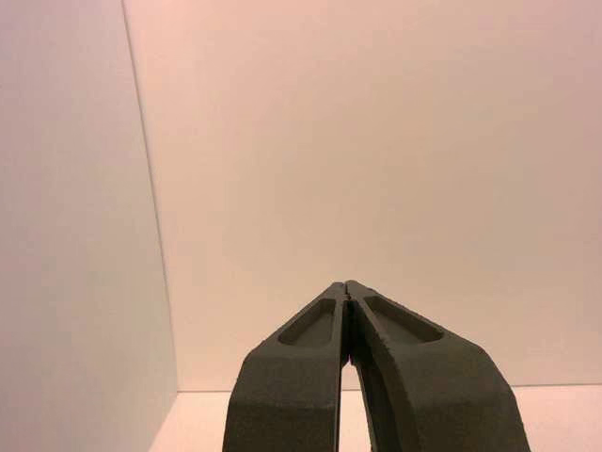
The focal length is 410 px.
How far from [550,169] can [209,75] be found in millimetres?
490

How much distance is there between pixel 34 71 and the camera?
0.38 metres

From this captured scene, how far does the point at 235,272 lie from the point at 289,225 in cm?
11.3

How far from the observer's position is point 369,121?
55.4cm

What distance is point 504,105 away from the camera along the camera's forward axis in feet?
1.76

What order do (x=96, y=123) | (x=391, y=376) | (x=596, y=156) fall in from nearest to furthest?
(x=391, y=376)
(x=96, y=123)
(x=596, y=156)

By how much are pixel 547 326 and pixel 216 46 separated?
64.7 centimetres

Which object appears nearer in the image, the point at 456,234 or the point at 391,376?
the point at 391,376

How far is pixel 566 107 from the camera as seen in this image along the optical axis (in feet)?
1.75

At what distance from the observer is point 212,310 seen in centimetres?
65.1

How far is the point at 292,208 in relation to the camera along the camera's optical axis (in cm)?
59.6

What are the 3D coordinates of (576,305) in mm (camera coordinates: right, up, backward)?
(432, -125, -615)

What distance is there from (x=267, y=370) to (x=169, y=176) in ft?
1.82

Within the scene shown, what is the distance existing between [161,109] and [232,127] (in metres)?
0.10

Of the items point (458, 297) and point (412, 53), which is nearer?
point (412, 53)

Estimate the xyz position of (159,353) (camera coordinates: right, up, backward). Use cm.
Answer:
(-21.2, -19.2, -62.0)

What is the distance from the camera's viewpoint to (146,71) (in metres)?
0.55

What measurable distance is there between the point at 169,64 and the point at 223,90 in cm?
7.7

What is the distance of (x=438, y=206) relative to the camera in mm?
582

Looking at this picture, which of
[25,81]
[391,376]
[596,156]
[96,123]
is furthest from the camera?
[596,156]

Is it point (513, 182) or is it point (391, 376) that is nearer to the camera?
point (391, 376)

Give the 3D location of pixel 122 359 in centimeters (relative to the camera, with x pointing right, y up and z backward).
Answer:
(-22.5, -16.9, -52.3)

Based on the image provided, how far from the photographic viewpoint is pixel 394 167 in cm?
56.9
